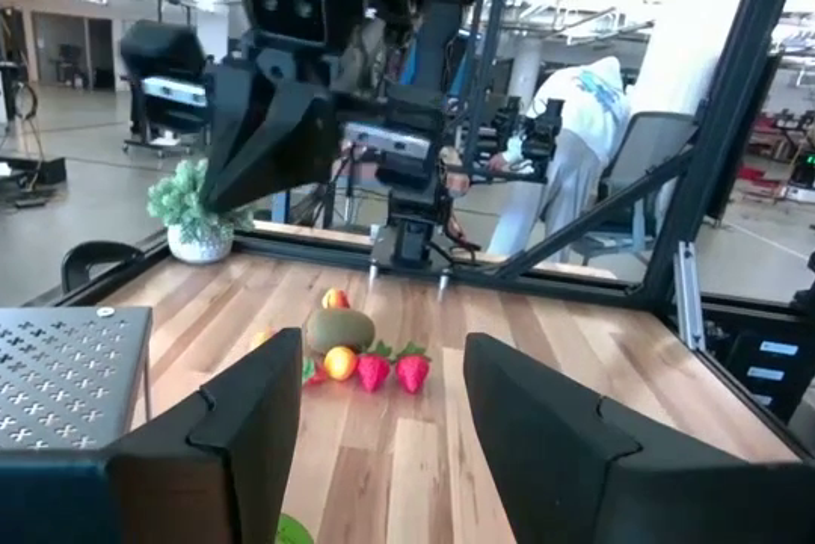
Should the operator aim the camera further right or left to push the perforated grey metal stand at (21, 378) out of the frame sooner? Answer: right
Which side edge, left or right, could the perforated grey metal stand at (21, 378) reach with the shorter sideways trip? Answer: left
